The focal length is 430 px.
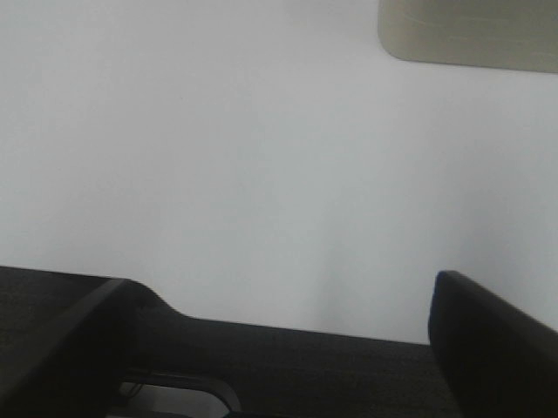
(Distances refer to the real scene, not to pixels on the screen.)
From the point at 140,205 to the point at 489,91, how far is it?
1.061ft

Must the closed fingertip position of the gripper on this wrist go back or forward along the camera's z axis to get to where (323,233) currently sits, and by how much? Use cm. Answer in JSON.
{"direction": "forward", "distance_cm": 24.7}

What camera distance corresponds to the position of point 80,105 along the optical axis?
40.2 centimetres

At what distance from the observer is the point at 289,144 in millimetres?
387

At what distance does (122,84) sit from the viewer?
406 mm

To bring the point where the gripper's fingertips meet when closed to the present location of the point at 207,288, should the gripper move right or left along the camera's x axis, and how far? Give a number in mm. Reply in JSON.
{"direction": "left", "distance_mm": 59}

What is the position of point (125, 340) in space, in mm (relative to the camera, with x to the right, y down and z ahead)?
(-39, 37, 111)

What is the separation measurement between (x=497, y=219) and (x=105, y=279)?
32.9 cm

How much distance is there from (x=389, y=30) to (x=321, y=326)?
0.834 feet

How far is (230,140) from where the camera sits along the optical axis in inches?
15.35

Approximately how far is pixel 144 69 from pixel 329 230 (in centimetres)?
22.7

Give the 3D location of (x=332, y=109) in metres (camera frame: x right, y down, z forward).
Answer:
(0.048, -0.077, 0.394)

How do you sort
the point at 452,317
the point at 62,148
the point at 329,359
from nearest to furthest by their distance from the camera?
1. the point at 452,317
2. the point at 329,359
3. the point at 62,148

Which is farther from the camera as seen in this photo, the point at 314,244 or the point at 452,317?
the point at 314,244

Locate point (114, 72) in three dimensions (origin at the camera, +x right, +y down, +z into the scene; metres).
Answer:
(-0.153, -0.113, 0.409)

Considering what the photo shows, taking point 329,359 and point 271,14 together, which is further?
point 271,14

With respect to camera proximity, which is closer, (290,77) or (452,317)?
(452,317)

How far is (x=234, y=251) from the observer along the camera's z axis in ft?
1.201

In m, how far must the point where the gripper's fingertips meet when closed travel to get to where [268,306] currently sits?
0.242

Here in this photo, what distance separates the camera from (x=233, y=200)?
14.84 inches

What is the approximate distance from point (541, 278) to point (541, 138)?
12.0cm

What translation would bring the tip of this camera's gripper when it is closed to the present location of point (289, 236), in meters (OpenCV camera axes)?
(0.008, 0.005, 0.247)

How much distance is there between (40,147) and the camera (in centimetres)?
39.4

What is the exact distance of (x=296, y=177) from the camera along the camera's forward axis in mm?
380

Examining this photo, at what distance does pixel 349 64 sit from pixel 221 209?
0.583 feet

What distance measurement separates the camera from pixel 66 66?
0.412 m

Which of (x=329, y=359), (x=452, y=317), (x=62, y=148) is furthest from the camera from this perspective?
(x=62, y=148)
